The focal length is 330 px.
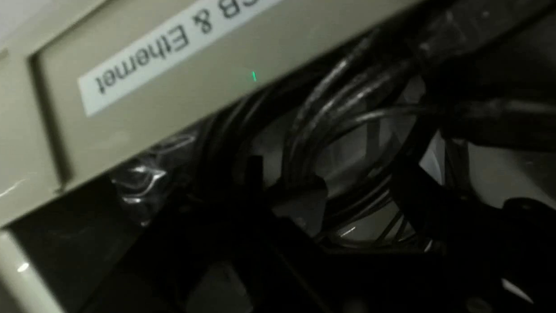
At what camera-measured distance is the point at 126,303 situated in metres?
0.074

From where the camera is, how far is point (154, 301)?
0.076 m

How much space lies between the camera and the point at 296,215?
139 millimetres

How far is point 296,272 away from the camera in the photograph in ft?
0.250

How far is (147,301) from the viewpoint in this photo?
2.97 inches
